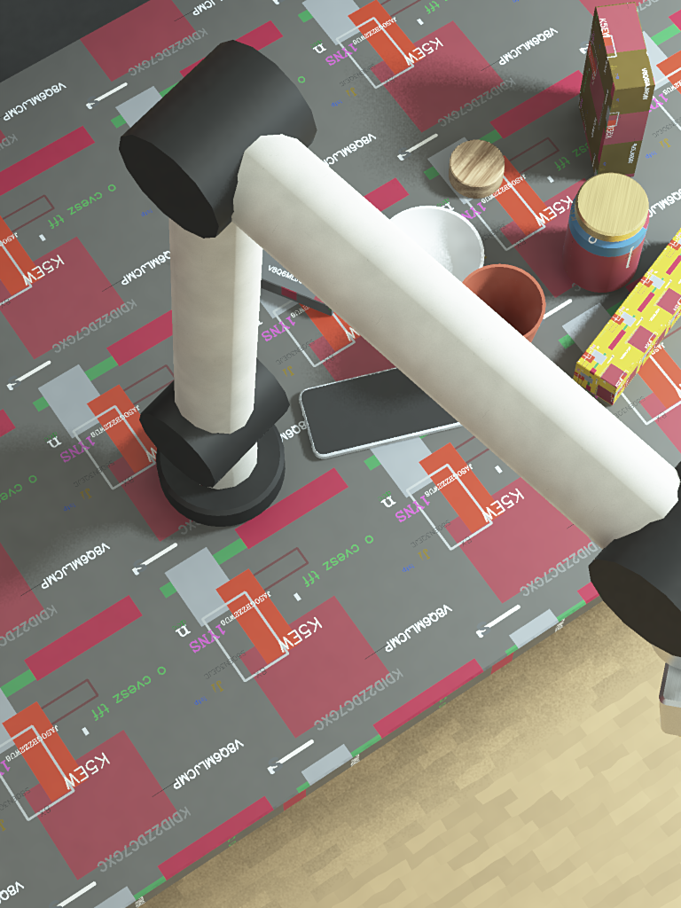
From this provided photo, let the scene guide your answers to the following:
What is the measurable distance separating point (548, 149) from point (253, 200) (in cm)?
81.9

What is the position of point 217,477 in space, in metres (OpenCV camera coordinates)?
(-0.108, 0.021, 1.908)

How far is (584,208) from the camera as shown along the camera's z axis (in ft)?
6.678

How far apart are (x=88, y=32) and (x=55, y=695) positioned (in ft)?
2.340

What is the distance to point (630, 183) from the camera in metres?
2.047

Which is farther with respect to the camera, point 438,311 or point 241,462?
point 241,462

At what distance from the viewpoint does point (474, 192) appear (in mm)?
2160

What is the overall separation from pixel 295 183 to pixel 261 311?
2.282 feet

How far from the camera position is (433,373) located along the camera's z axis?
1.414 metres

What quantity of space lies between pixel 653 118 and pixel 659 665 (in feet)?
2.377

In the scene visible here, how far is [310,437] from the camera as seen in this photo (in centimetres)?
205.9

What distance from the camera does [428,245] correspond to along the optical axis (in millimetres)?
2146

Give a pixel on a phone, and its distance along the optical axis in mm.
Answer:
[369,413], 2068 mm

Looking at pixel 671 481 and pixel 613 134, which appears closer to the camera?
pixel 671 481

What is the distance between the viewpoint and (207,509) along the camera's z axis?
200.0cm

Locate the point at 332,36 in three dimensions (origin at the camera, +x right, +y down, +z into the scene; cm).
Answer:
(-0.8, -43.2, 225.0)

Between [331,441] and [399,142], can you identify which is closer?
[331,441]

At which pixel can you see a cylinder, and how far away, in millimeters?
(476, 168), 2157 millimeters

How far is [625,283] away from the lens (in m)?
2.122
